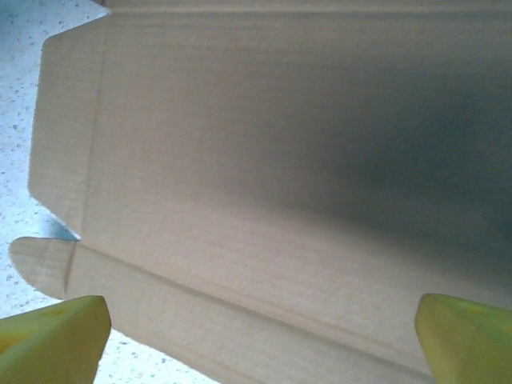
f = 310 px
To get the tool pointing straight at the cardboard at 278,171, which way do I go and by how much? A rough figure will do. Use a full sentence.
=> To point right at the cardboard at 278,171, I need to shift 9 mm right and 8 mm up.
Along the approach vector, what's the offset from the TCP to the cardboard at 278,171? A rough figure will do. Use a full sentence.
=> Looking down the gripper's axis, the fingertips are behind the cardboard at 278,171 by 90 mm.
